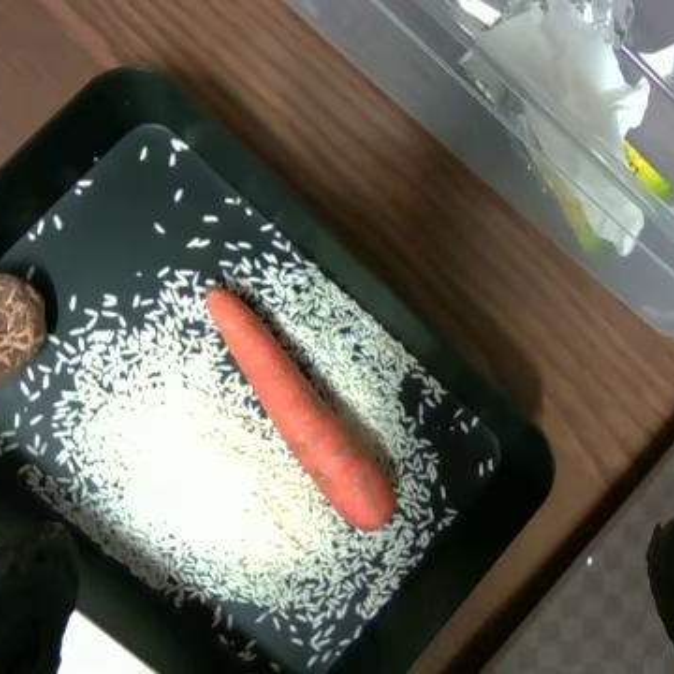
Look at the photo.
Question: Quick one: gripper-relative move to the white tissue, all three components, in millimeters?
Answer: Right: 90 mm, up: 67 mm, forward: 246 mm

